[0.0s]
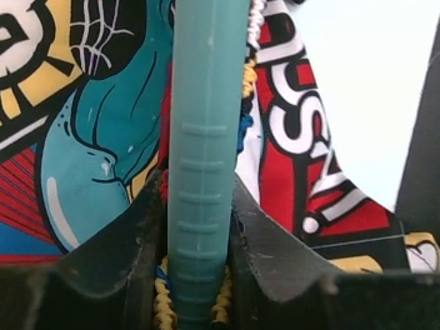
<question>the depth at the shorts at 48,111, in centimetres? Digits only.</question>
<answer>21</answer>
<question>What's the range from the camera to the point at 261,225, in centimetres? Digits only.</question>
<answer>10</answer>
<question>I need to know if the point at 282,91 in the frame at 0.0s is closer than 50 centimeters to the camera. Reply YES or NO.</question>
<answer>YES</answer>
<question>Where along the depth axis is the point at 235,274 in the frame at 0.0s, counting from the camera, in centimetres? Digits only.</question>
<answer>8</answer>
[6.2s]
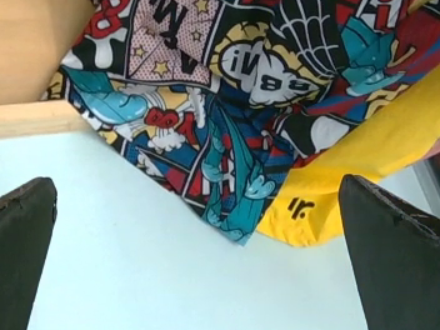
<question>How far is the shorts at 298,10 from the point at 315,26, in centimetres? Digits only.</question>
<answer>2</answer>
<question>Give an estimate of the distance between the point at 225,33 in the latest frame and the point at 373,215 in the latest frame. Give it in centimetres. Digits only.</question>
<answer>40</answer>
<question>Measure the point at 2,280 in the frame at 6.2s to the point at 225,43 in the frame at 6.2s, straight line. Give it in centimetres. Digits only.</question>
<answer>42</answer>
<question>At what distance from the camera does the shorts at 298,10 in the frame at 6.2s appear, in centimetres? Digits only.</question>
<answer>42</answer>
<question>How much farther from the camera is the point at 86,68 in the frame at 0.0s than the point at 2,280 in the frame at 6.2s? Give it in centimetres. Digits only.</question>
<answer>10</answer>
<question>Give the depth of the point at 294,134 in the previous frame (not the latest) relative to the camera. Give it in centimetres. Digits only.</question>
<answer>22</answer>
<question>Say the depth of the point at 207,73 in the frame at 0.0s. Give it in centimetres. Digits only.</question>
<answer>8</answer>
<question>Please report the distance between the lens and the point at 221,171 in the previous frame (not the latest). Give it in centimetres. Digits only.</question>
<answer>9</answer>
